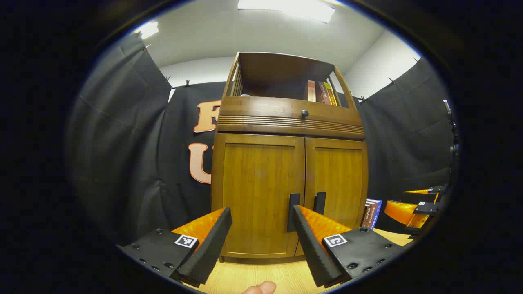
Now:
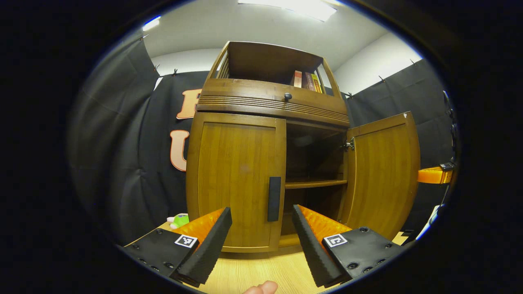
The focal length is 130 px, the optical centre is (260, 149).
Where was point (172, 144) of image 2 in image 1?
[190, 157]
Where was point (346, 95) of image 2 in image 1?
[359, 100]
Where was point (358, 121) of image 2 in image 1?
[372, 127]
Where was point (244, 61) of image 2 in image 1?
[256, 72]
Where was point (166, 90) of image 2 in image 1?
[180, 103]
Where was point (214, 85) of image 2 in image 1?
[231, 104]
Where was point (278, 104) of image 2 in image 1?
[295, 122]
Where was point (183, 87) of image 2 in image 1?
[197, 100]
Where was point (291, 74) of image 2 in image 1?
[304, 84]
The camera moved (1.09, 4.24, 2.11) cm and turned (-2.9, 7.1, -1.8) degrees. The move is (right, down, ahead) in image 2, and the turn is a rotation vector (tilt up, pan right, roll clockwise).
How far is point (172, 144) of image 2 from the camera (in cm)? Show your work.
Match in image 1: (190, 157)
Lens distortion: too large to triangulate
Depth: about 77.4 cm
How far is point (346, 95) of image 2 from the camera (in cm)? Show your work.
Match in image 1: (359, 100)
Lens distortion: too large to triangulate
Depth: about 117.5 cm
